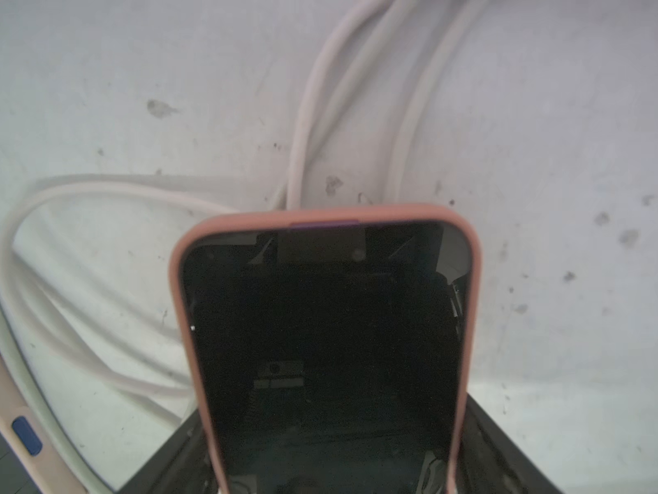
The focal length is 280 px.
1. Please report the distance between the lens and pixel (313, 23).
roughly 7.1 centimeters
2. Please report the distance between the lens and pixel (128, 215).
roughly 9.1 centimeters
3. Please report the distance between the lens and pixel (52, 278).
roughly 10.2 centimeters
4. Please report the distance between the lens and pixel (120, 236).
roughly 9.4 centimeters
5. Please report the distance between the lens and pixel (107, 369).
roughly 11.4 centimeters
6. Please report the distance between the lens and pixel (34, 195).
roughly 9.1 centimeters
